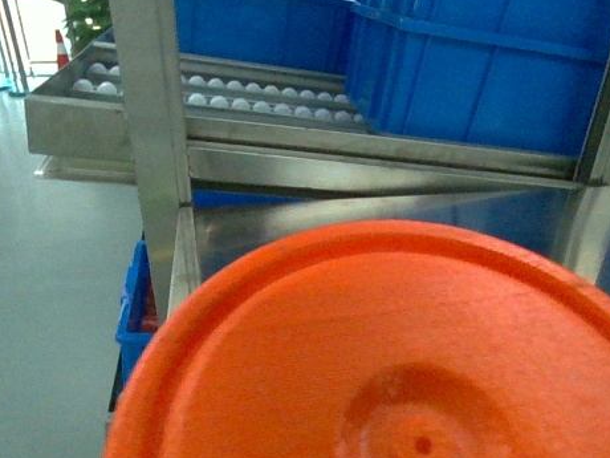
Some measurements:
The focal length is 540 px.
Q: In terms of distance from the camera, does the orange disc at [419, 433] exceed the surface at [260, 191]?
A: no
